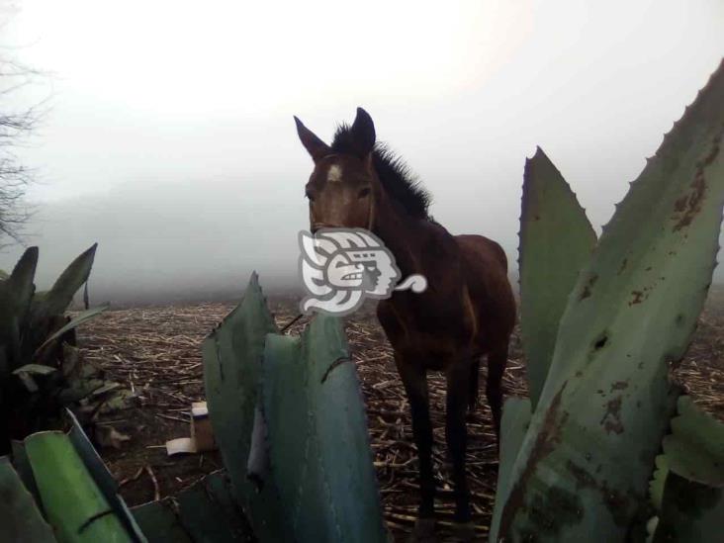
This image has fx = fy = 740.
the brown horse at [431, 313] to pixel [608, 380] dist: 170 cm
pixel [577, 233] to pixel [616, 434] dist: 37 cm
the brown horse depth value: 284 cm
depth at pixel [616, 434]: 114 cm
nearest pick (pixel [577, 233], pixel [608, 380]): pixel [608, 380]
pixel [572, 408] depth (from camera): 115 cm
